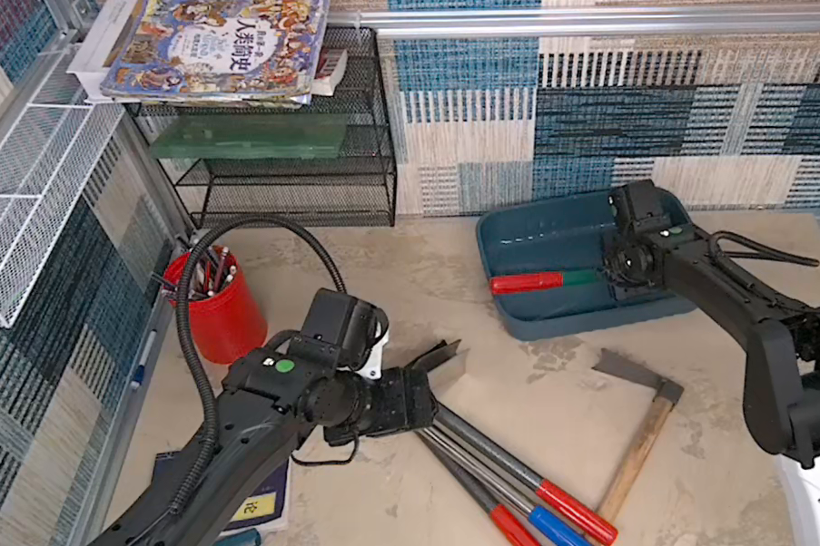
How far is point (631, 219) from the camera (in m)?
0.88
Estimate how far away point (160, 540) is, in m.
0.45
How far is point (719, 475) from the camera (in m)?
0.93
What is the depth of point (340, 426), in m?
0.69
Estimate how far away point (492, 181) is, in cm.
122.2
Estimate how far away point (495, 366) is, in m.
1.05
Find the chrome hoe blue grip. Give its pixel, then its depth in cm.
(569, 541), 82.4 cm
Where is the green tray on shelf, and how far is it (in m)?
(185, 135), 1.010 m
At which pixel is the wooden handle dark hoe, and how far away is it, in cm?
(668, 393), 98.5 cm
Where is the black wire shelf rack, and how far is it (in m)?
(223, 193), 1.211 m
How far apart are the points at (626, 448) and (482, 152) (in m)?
0.54
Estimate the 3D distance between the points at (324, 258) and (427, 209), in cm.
53.8
